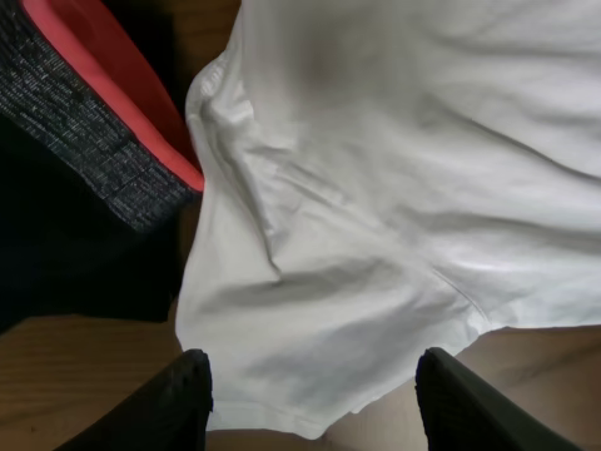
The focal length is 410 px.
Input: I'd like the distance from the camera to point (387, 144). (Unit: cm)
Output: Close to 23.2 cm.
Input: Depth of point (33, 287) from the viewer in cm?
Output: Its depth is about 20.4 cm.
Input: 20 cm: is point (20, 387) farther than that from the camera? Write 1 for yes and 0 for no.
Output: 1
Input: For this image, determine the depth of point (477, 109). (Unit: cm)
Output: That's 22.5 cm.
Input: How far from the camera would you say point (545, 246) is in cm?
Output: Maybe 22.7 cm.
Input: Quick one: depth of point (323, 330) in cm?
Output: Depth: 24.8 cm.
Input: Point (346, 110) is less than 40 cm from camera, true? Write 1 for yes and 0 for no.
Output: 1
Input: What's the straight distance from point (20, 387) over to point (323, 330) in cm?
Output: Roughly 22.7 cm in a straight line.
